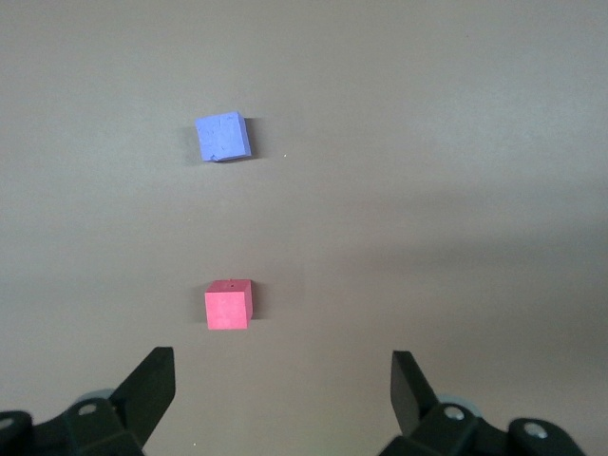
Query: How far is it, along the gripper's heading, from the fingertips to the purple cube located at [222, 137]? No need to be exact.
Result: 36 centimeters along the approach axis.
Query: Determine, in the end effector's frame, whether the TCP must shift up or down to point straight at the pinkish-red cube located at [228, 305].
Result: Move the gripper down.
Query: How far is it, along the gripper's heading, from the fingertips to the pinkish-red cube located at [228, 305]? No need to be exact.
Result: 38 centimeters along the approach axis.
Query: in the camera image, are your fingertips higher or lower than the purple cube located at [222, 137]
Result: In the camera image, the fingertips appear lower than the purple cube located at [222, 137].
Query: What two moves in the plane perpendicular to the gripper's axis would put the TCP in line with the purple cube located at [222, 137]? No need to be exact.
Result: The gripper should go 11 centimeters left and 16 centimeters up.
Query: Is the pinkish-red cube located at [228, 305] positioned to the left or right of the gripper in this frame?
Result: Left!
